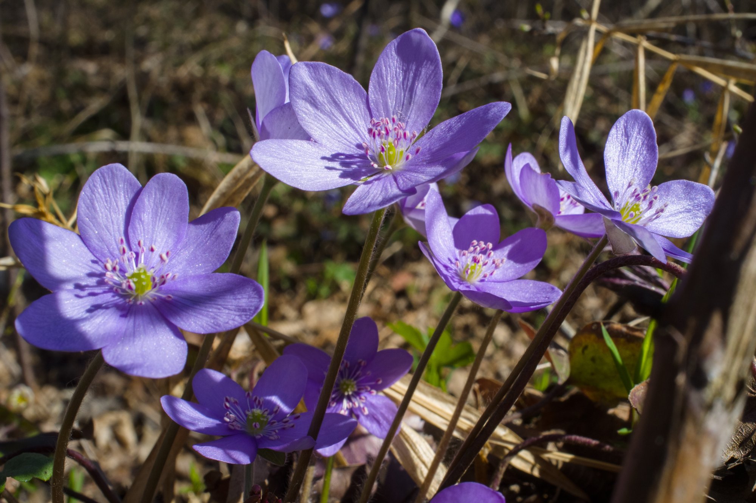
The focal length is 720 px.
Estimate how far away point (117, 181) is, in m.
0.090
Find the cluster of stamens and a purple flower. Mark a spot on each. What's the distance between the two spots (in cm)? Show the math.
Cluster of stamens: pixel (255, 417), depth ≈ 9.3 cm
Purple flower: pixel (375, 129), depth ≈ 9.7 cm
Difference in the image plane ≈ 4.1 cm
Depth difference = 9.7 - 9.3 = 0.4 cm
Total distance = √(difference in the image plane² + depth difference²) = √(4.1² + 0.4²) = 4.1 cm
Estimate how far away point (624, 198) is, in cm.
10.0
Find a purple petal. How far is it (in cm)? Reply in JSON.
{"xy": [310, 164], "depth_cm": 8.9}
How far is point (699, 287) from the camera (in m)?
0.058
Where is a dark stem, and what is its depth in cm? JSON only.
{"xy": [539, 353], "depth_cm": 8.3}
